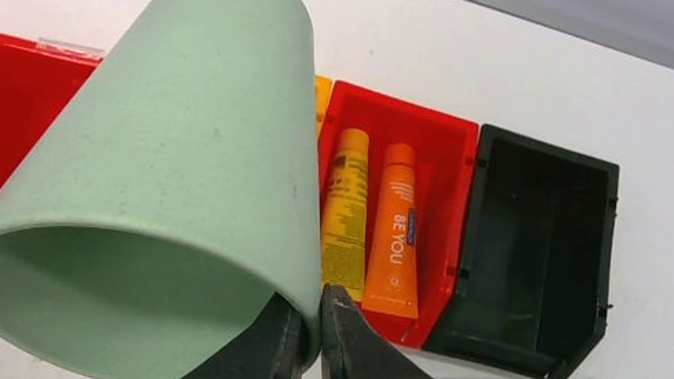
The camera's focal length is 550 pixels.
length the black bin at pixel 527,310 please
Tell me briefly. Measured along its longest side, the black bin at pixel 527,310 is about 0.180 meters.
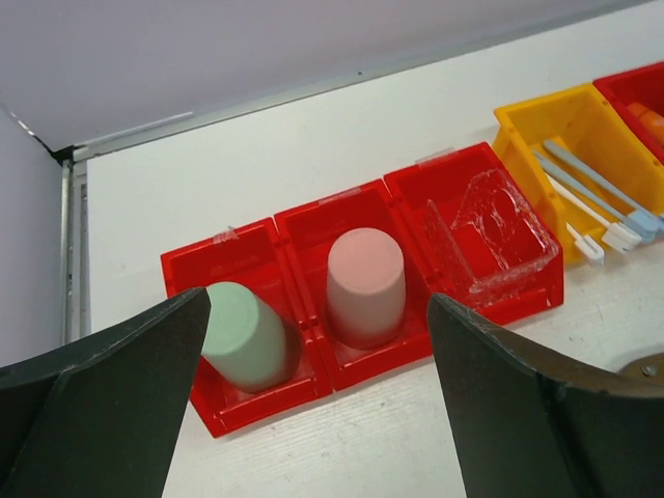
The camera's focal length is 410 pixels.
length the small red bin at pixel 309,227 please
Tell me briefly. Measured along its longest side, the small red bin at pixel 309,227 is about 0.179 meters.
